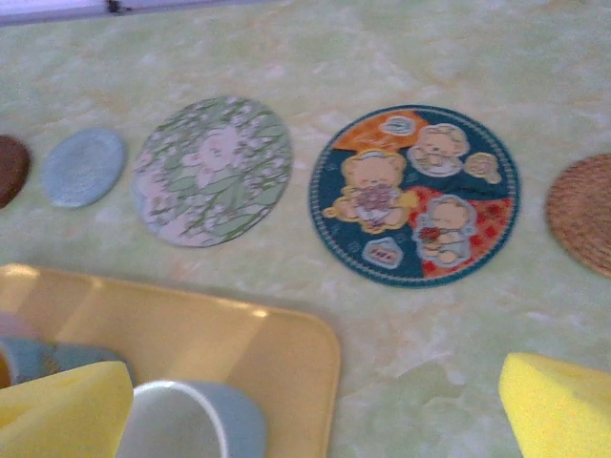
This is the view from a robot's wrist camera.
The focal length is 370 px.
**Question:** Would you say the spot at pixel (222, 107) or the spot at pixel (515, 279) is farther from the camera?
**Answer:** spot at pixel (222, 107)

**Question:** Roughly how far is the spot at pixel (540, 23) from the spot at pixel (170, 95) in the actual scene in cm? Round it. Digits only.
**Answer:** 41

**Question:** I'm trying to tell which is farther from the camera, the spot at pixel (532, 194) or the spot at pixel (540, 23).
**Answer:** spot at pixel (540, 23)

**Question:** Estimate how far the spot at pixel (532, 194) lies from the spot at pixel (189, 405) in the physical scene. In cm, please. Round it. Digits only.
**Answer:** 32

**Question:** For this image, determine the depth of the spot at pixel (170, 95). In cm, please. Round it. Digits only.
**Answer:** 44

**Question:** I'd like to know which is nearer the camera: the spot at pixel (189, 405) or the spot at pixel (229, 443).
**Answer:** spot at pixel (229, 443)

